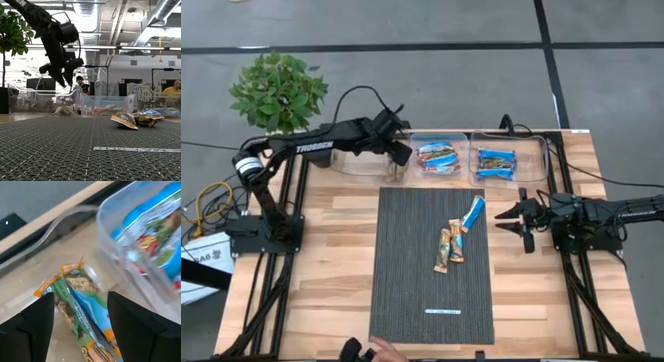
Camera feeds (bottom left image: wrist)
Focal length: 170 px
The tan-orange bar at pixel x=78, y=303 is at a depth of 0.185 m.
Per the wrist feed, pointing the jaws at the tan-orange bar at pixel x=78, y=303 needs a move down.
